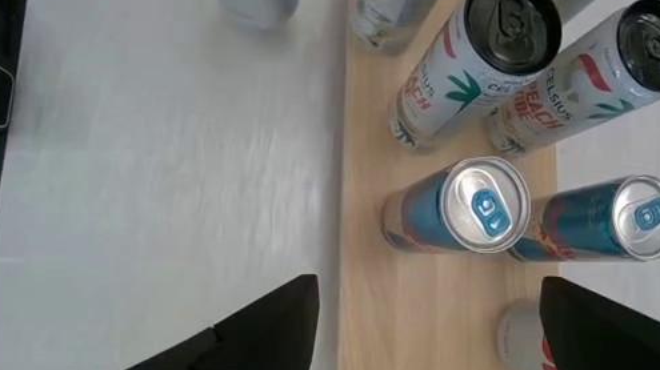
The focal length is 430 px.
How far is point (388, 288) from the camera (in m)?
0.347
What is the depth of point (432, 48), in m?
0.251
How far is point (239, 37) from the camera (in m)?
0.377
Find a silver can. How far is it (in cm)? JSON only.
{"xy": [396, 0], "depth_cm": 31.3}
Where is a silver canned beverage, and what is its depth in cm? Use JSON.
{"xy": [459, 212], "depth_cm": 22.5}
